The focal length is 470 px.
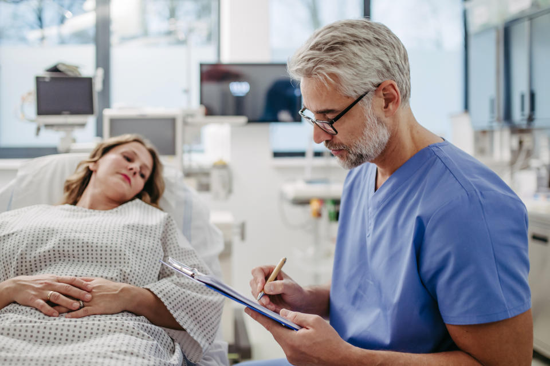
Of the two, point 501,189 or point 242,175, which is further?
point 242,175

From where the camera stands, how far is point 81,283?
1.24 meters

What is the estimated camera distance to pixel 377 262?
1.13 meters

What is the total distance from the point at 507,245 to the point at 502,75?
274cm

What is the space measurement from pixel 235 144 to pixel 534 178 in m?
1.96

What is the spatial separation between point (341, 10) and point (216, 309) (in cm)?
294

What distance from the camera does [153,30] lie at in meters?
3.54

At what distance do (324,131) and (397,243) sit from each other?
1.01ft

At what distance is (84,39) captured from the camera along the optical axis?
3469mm

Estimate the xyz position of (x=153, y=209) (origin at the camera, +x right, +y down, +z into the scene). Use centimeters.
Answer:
(-43, 9, 164)

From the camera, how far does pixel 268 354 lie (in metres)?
2.54

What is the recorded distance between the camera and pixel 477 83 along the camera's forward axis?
3443mm

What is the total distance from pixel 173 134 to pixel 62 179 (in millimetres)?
695

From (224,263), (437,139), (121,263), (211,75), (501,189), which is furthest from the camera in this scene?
(211,75)

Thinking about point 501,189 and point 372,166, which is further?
point 372,166

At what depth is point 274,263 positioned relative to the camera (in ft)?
11.3

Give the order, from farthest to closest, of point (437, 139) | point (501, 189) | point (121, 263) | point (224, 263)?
point (224, 263) > point (121, 263) > point (437, 139) > point (501, 189)

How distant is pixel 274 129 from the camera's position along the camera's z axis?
346 cm

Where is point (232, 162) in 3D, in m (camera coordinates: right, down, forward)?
(-0.29, -0.14, 3.29)

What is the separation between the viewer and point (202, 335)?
1.33 meters

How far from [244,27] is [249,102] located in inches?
21.5

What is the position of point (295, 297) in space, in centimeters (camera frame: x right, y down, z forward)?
(5, 30, 124)

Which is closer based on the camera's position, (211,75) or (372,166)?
(372,166)
